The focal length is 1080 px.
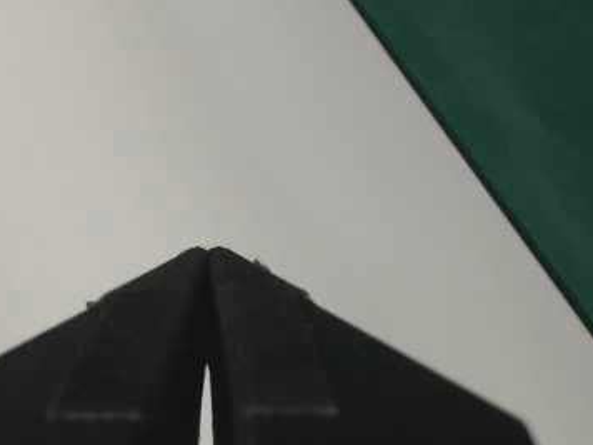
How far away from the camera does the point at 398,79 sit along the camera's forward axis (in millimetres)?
437

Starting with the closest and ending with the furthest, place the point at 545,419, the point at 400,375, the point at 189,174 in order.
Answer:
the point at 400,375
the point at 545,419
the point at 189,174

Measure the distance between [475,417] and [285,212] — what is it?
0.302m

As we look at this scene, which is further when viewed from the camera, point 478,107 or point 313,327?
point 478,107

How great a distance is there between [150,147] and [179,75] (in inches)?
1.58

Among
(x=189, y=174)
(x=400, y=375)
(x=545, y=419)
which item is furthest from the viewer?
(x=189, y=174)

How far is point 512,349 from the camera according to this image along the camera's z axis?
1.175 ft

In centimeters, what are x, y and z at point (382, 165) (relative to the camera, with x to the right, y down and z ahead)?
(3.2, -2.1, 40.8)

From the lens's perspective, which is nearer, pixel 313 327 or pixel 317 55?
pixel 313 327

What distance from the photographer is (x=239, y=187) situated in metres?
0.399

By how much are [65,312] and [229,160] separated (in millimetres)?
88

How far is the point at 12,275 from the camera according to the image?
1.214ft

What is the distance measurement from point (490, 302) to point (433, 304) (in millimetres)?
19

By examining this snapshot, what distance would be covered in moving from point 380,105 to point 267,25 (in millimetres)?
64

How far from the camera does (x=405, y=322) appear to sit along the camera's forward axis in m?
0.364

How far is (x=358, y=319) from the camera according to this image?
0.365 metres

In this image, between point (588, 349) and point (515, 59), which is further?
point (515, 59)

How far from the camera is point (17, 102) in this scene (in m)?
0.423

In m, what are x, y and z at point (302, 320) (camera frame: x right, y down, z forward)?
(0.001, 0.010, 0.113)

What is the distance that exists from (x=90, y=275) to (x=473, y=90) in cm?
17.2

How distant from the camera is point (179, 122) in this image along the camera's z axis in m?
0.419

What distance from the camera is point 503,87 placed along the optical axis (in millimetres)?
441

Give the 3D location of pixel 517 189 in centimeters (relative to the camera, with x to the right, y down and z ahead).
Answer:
(8.1, -1.2, 40.8)
